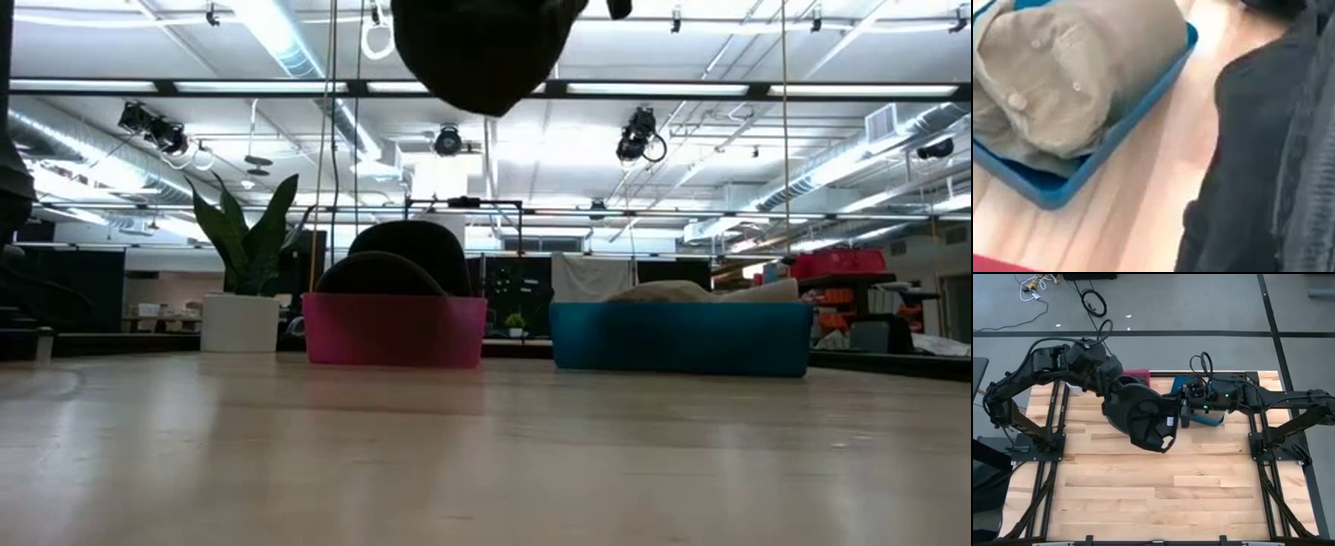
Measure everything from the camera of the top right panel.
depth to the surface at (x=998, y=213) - 511 millimetres
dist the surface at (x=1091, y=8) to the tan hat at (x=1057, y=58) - 68 millimetres
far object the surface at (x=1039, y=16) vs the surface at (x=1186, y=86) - The surface at (x=1186, y=86)
